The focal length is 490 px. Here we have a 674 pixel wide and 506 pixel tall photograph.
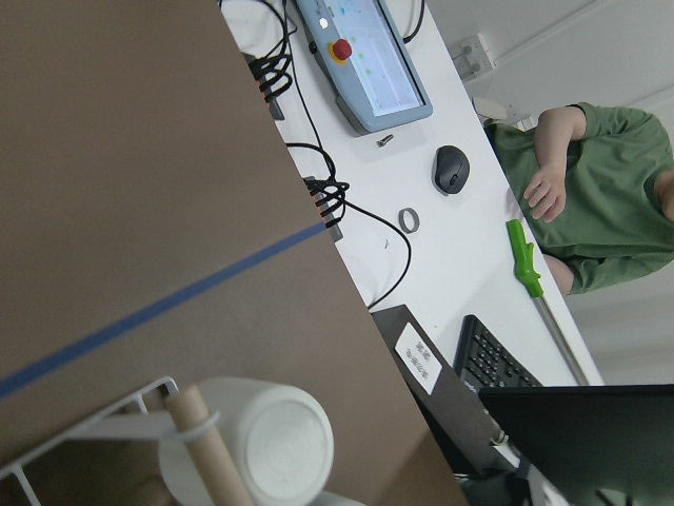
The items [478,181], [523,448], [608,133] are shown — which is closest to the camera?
[523,448]

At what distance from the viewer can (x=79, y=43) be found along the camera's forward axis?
38.8cm

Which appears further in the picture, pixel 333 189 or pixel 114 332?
pixel 333 189

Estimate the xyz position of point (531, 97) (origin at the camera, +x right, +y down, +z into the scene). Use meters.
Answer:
(0.870, -0.693, 2.194)

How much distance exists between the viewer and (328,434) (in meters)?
0.25

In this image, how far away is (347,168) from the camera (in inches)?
28.80

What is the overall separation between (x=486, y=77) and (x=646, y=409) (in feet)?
6.85

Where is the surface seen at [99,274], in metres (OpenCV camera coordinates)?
(-0.172, 0.017, 0.350)

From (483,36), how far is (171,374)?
2.23 metres

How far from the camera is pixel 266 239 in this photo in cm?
46.1

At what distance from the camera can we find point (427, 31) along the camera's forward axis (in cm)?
102.6

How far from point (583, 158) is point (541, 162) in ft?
0.54

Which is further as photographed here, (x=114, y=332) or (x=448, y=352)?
(x=448, y=352)

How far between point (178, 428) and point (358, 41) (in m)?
0.73

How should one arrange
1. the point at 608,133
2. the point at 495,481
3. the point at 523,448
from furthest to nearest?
the point at 608,133
the point at 495,481
the point at 523,448

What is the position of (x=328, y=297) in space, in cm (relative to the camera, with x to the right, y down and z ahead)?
(-1.0, 4.7, 49.2)

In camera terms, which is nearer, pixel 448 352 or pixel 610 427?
pixel 610 427

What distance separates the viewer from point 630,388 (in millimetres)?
446

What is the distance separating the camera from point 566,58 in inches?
80.43

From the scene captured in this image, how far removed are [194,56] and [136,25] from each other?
0.182 ft

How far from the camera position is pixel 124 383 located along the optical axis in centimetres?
34.1

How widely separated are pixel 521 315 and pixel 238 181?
27.86 inches

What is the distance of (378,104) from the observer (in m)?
0.78
